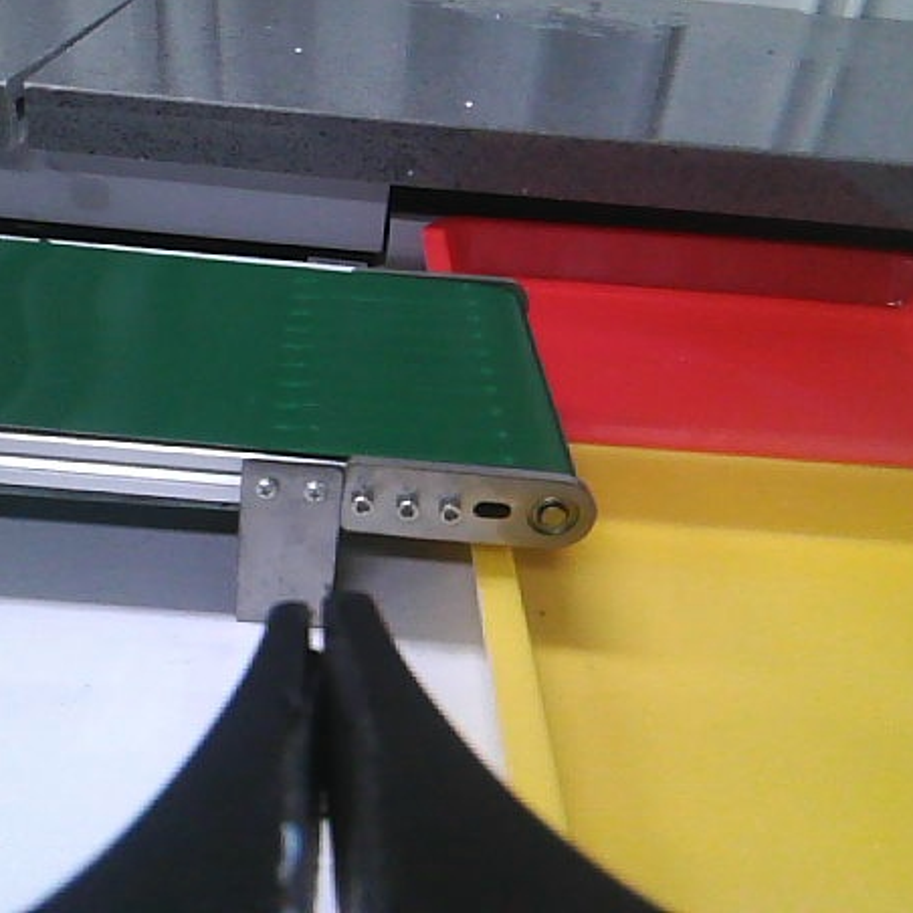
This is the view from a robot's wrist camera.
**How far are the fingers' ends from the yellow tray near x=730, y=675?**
Estimated at 0.27 meters.

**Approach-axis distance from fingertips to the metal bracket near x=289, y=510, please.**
Estimated 0.20 meters.

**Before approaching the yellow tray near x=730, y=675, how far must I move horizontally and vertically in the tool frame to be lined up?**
To line the gripper up with the yellow tray near x=730, y=675 in its own frame, it should move 0.14 meters to the right and 0.14 meters down.

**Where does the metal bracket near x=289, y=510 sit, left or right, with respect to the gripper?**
Left.

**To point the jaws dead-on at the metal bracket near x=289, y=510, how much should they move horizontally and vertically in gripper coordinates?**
Move the gripper 0.01 meters to the left and 0.08 meters down.

